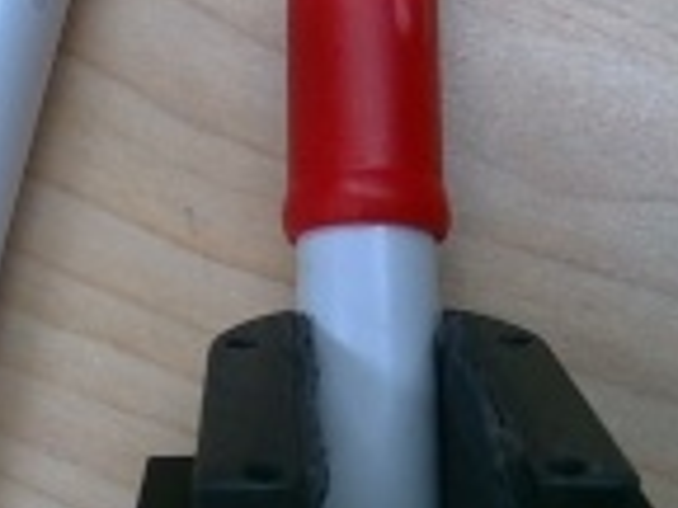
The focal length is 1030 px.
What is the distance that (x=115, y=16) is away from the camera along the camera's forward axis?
0.411 ft

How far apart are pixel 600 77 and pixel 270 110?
0.04m

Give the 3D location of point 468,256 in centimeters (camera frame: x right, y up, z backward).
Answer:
(1.4, 0.0, -11.7)

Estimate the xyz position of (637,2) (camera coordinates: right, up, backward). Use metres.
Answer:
(0.034, 0.029, -0.121)

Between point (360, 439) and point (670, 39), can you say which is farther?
point (670, 39)

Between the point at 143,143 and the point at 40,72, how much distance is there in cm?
1.4

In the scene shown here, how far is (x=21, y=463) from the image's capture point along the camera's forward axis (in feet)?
0.38

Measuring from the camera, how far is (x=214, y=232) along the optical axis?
4.68 inches

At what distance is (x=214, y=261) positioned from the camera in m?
0.12

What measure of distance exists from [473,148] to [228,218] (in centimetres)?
2.9

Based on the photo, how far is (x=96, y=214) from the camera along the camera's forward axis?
0.12 metres

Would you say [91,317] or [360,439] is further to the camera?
[91,317]

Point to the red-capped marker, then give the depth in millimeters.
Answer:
(369, 44), 89 millimeters

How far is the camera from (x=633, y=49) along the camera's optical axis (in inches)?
4.72

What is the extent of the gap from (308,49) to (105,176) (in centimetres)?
4.0

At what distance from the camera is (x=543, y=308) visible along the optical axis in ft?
0.38

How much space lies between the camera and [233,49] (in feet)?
0.41
